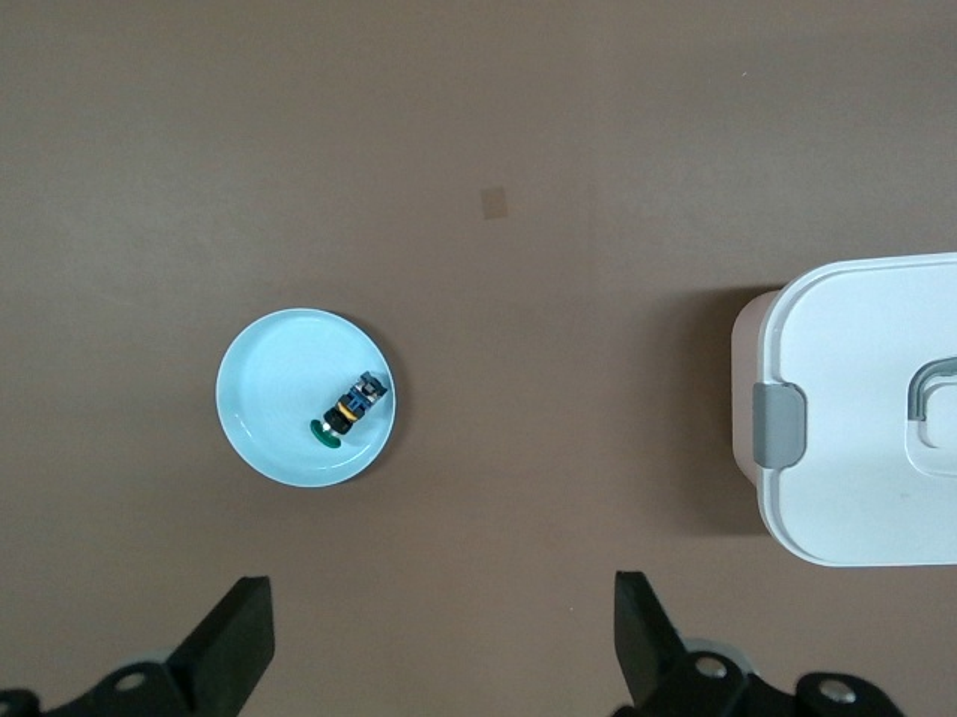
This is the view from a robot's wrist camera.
- left or right the box near (853, 420): right
- end effector to the box near (853, 420) axial: 0.264 m
